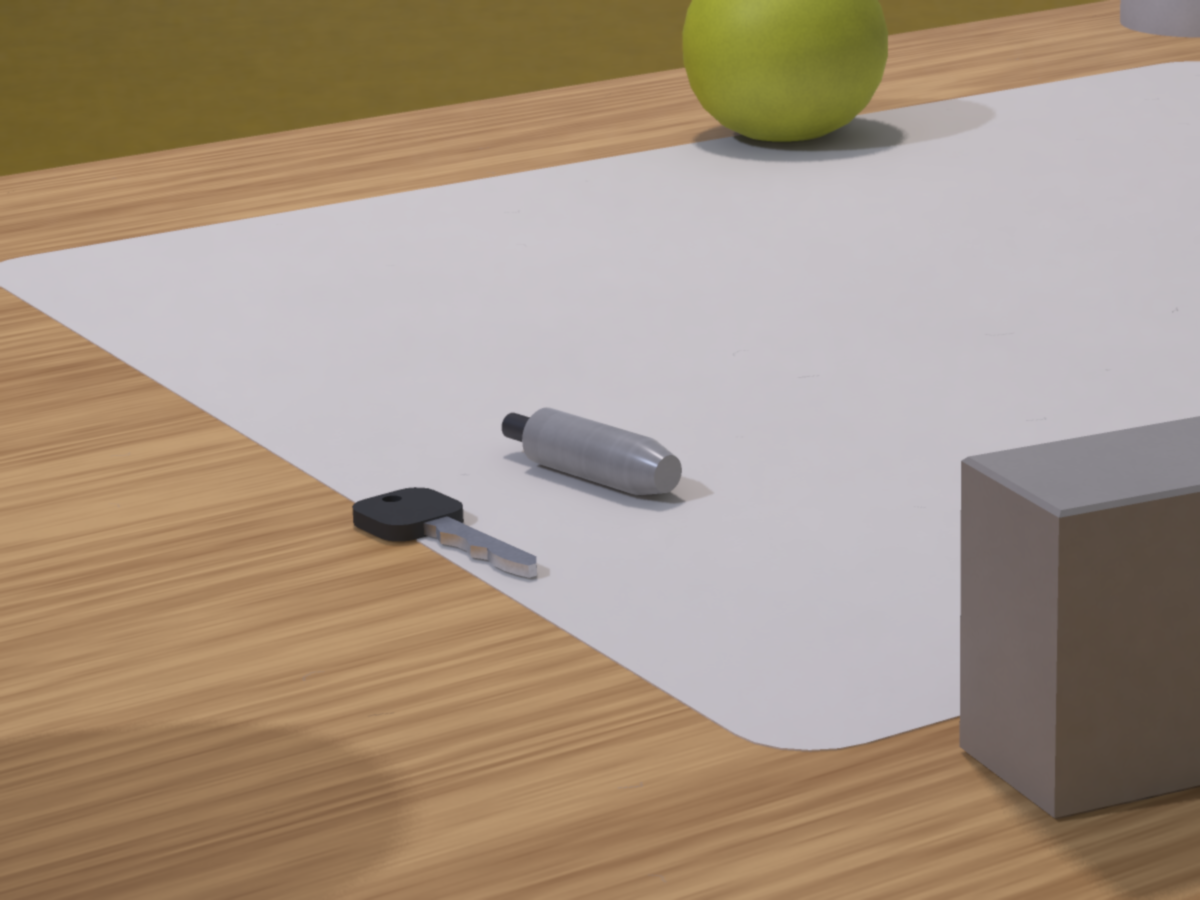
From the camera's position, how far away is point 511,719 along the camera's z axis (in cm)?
50.3

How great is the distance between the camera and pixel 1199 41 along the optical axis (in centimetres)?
102.5

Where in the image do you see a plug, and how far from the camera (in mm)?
(595,451), 606 mm

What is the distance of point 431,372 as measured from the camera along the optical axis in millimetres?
690

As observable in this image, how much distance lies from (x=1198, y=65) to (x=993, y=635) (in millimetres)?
557

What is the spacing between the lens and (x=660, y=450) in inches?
23.59

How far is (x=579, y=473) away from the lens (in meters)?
0.612

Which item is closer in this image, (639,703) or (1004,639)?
(1004,639)

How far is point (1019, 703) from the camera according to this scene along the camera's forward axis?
463 millimetres

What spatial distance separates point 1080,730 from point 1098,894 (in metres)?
0.029

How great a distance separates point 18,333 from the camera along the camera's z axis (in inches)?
28.88

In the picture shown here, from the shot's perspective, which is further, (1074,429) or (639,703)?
(1074,429)

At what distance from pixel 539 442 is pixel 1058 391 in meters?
0.122

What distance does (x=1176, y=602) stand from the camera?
0.456m

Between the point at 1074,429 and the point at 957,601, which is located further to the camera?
the point at 1074,429

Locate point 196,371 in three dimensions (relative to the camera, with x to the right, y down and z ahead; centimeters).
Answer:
(-9.3, -1.8, 69.7)

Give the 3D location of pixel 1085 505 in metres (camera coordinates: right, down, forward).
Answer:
(0.072, 0.008, 0.445)

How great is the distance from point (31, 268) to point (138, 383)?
0.371ft
